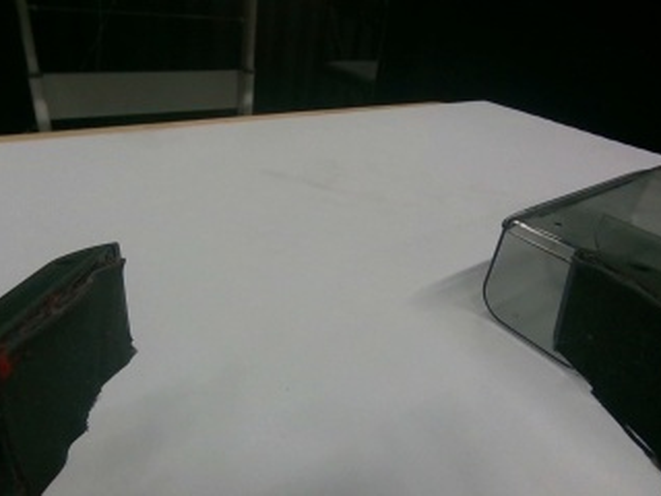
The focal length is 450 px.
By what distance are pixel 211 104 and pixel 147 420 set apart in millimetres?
1764

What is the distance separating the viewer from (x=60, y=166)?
0.30 meters

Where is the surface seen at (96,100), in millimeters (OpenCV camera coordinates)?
(-821, -517, 1508)

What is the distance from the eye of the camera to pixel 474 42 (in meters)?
0.88

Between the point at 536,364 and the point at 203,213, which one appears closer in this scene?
the point at 536,364

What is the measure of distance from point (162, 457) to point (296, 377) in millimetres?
56

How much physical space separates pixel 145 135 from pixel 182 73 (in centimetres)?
142.8

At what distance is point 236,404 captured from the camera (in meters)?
0.16

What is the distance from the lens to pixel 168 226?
0.832ft

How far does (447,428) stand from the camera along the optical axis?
0.16m

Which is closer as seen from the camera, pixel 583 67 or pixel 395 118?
pixel 395 118

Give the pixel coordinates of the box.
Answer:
(626, 238)

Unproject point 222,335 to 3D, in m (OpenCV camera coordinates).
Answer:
(-0.045, 0.037, 0.184)

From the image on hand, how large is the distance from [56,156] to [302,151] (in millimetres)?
192

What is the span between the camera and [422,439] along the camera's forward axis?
0.513 ft

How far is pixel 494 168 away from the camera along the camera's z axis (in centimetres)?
41.6

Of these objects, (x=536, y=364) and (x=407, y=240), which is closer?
(x=536, y=364)

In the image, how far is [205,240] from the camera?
0.24 m
